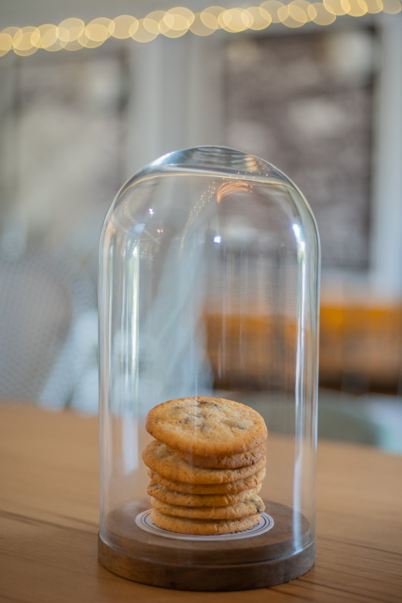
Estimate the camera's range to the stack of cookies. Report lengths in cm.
57 cm
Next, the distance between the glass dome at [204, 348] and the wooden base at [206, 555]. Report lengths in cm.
18 cm
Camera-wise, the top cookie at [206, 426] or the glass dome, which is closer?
the top cookie
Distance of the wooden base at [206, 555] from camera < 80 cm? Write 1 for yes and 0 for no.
1
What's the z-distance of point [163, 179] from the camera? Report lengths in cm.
66 cm
